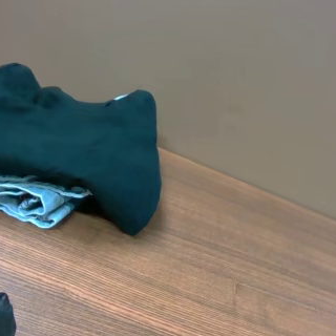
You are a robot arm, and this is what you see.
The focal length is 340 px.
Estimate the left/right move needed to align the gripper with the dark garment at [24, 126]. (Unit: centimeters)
Left by 17.0 cm

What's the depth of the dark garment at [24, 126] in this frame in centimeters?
36.9 cm

